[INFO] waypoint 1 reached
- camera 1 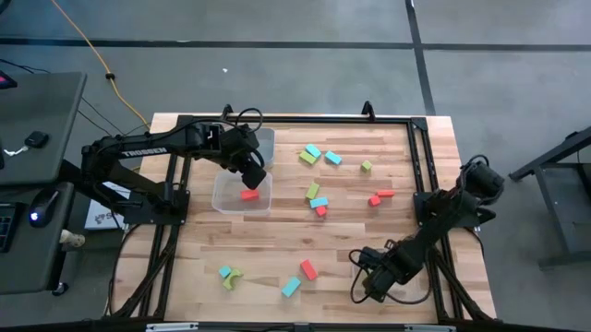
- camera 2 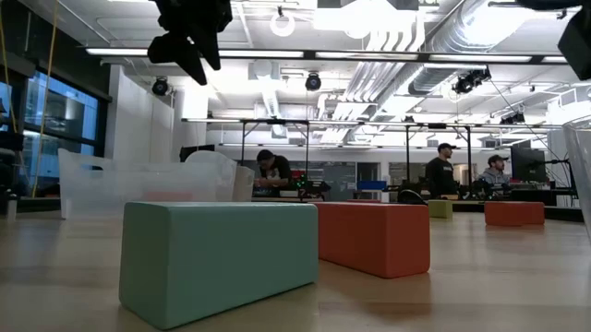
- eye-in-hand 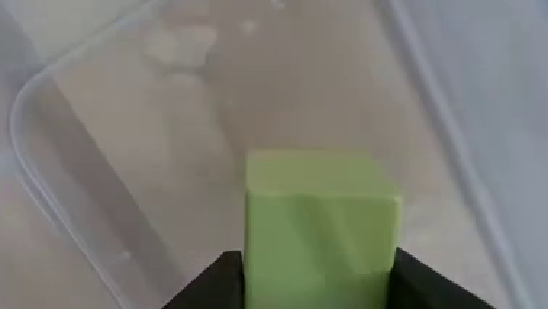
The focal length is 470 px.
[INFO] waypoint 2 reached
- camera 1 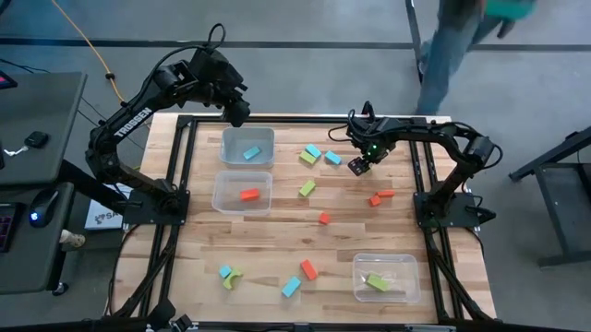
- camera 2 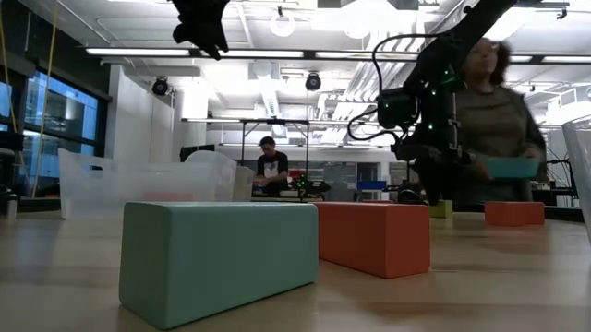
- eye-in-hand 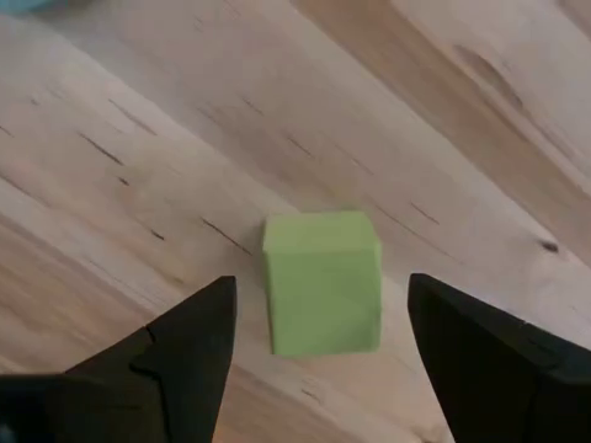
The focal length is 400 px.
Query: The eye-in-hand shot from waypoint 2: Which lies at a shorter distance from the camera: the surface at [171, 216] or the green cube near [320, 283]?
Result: the green cube near [320, 283]
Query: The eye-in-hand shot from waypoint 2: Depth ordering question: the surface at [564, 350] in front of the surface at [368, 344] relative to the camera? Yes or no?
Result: yes
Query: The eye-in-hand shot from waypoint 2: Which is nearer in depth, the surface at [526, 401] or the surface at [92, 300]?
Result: the surface at [526, 401]
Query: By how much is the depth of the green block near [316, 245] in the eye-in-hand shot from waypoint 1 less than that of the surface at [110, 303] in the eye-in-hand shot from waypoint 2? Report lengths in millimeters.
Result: 44 mm
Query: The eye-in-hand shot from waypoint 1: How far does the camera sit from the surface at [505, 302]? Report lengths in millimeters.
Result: about 147 mm
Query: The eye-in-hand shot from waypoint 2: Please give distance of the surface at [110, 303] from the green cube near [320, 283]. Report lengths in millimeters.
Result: about 78 mm
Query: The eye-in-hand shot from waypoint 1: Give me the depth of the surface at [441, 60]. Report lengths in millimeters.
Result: about 129 mm
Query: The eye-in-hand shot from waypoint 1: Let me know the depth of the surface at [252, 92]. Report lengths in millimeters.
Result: about 135 mm
